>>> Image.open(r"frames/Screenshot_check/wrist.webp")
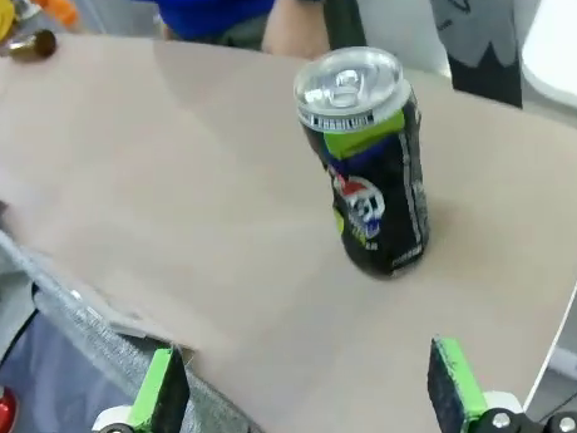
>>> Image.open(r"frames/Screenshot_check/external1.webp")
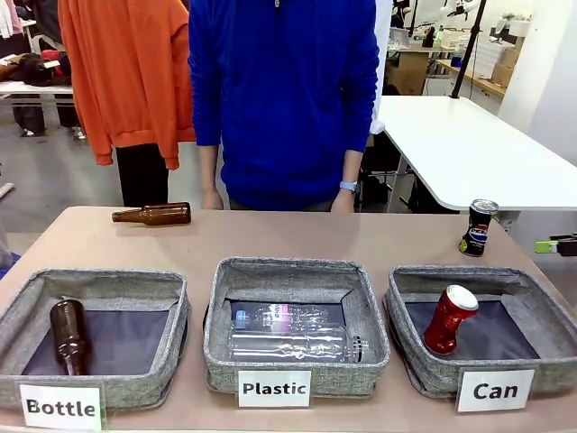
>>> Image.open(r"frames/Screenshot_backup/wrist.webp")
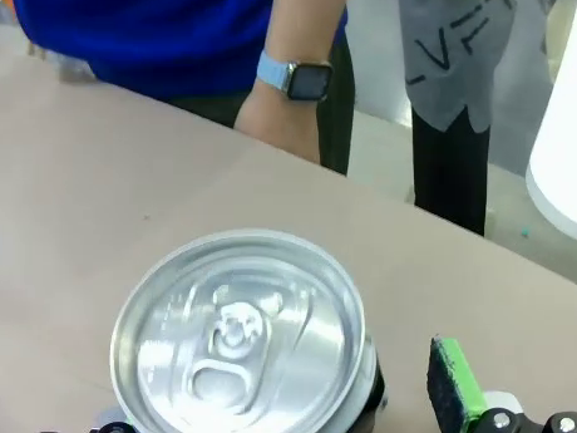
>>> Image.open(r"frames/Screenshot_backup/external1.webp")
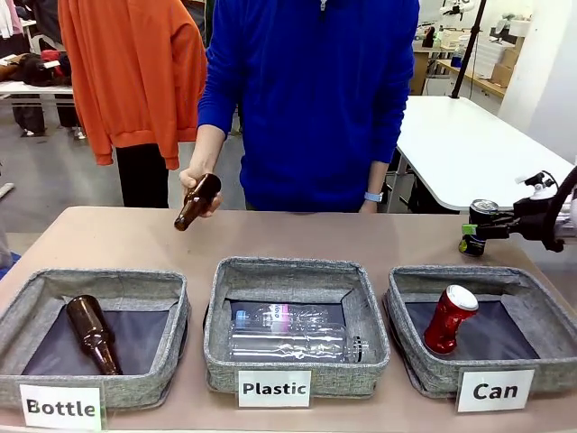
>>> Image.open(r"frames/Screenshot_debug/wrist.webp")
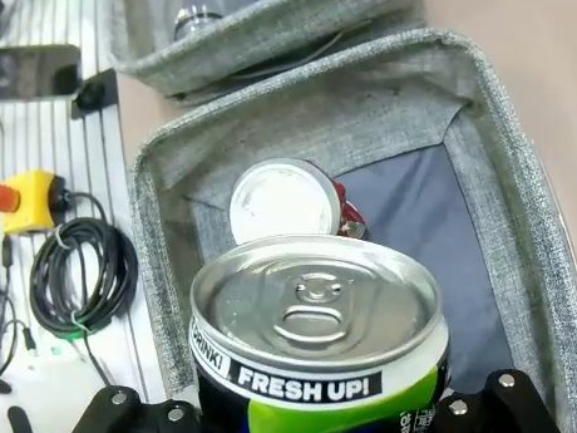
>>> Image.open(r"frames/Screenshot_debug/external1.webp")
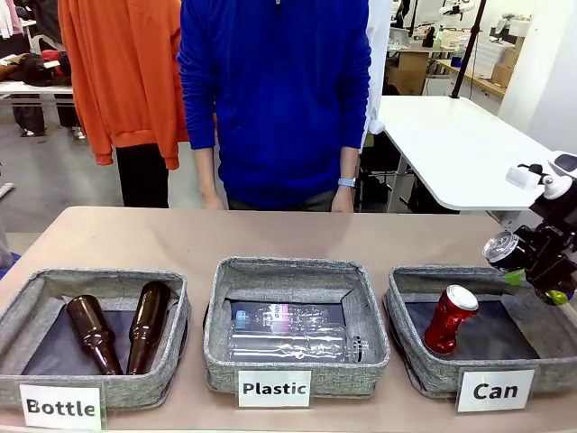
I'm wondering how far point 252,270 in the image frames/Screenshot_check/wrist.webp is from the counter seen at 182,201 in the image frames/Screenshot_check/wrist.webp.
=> approximately 0.104m
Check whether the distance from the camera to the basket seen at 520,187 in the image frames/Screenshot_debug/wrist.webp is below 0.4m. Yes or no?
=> yes
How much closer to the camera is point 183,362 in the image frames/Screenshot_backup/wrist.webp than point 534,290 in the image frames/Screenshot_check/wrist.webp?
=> 0.159m
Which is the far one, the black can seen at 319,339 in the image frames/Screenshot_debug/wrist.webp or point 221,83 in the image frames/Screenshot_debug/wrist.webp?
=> point 221,83 in the image frames/Screenshot_debug/wrist.webp
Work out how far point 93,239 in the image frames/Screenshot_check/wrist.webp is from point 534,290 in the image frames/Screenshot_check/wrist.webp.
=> approximately 0.360m
